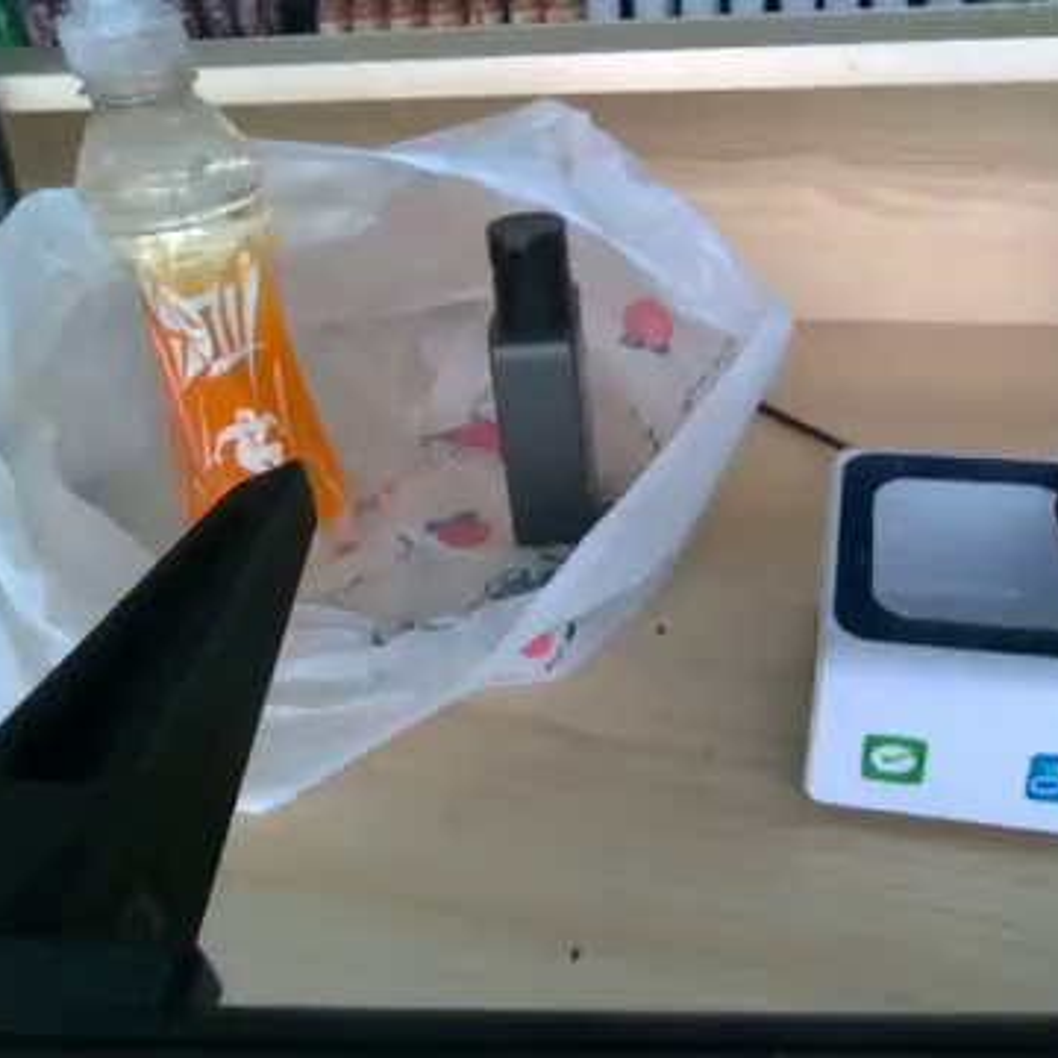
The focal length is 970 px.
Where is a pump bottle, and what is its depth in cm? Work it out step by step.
Pixel: (539, 398)
Edges: (519, 216), (560, 546)
Apparent span = sqrt((560 - 519)^2 + (546 - 216)^2) = 333 px
Real span ≈ 14.3 cm
Distance from the camera = focal length * real span / apparent span = 970 * 14.3 / 333 = 41.7 cm
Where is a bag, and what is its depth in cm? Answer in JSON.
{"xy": [69, 324], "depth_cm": 39.2}
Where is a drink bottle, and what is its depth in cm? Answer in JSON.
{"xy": [213, 324], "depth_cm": 36.2}
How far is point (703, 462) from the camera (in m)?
0.378
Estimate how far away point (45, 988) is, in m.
0.057
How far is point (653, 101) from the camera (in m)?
0.568
